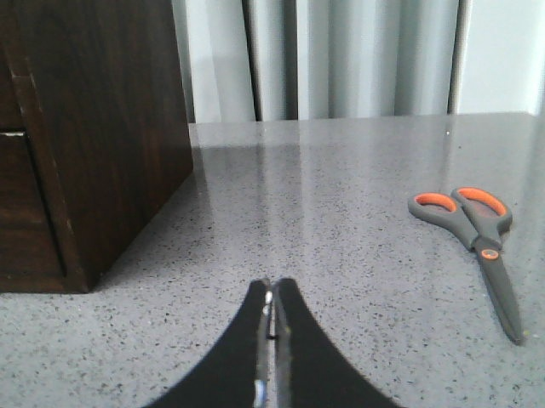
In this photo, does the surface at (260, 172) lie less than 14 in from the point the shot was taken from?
no
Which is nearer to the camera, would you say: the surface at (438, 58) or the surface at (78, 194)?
the surface at (78, 194)
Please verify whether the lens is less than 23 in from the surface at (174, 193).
yes
